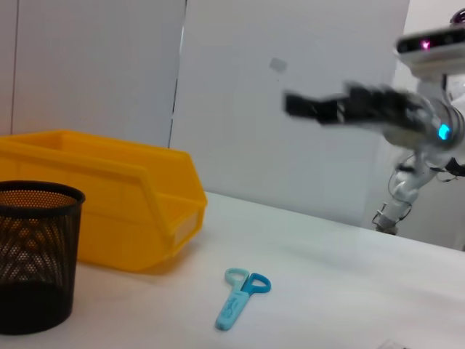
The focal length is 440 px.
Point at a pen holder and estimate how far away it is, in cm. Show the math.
Position in the image: (29, 270)
Endpoints: (42, 182), (42, 331)
Size in the image = 331 - 182 = 149 px
Real size ≈ 12.8 cm
Depth = focal length · real size / size in the image = 440 · 12.8 / 149 = 37.8 cm
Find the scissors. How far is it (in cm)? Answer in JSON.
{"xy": [240, 297], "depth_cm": 45.0}
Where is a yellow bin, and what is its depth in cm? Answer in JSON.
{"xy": [109, 211], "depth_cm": 46.7}
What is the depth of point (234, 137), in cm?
87.2
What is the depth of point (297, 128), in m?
0.83
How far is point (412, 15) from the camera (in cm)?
231.3
